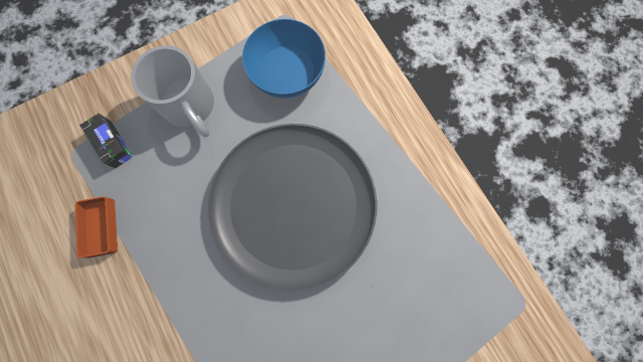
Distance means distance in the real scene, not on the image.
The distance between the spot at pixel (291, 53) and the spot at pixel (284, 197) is 204 mm.
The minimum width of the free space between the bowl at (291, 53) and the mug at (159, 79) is 53 mm.
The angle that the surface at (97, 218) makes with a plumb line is 90°.
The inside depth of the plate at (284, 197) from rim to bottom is 15 mm.
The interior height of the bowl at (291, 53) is 37 mm.
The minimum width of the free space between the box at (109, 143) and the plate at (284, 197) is 119 mm.
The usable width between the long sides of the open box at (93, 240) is 35 mm.
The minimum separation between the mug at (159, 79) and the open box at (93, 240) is 123 mm.
